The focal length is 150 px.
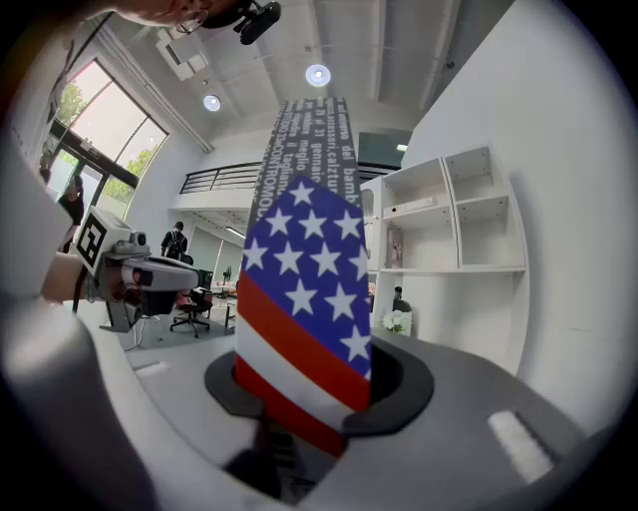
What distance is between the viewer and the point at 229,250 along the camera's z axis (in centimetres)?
647.6

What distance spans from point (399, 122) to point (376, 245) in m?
3.896

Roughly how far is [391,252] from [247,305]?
0.931m

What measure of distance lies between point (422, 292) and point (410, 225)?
102.0 centimetres

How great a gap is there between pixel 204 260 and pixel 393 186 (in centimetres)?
677.9

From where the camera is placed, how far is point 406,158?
2194 millimetres

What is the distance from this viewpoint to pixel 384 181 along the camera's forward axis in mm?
944

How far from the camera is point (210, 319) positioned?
282.3 cm

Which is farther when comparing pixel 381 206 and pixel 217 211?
pixel 217 211

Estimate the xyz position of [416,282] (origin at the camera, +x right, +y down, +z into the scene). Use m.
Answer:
(1.172, 0.362, 1.648)

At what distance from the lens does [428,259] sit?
81.1 centimetres

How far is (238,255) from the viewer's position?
22.391 ft

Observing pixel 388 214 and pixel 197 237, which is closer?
pixel 388 214

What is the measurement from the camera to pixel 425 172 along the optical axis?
2.495ft

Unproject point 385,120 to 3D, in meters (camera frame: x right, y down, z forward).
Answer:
(1.557, -3.200, 2.754)

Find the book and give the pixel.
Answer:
(305, 268)

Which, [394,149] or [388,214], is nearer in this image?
[388,214]

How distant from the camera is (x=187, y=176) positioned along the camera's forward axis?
3.410m
